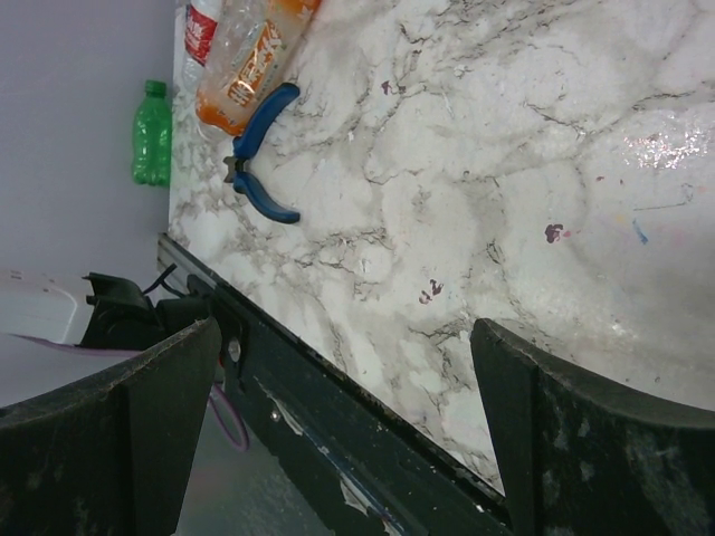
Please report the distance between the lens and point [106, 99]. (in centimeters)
66.2cm.
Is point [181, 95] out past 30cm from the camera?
Yes.
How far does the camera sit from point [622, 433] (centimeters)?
6.2cm.
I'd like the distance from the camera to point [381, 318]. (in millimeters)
302mm.
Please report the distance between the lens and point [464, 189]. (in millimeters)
240mm.
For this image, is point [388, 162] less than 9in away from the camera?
No.
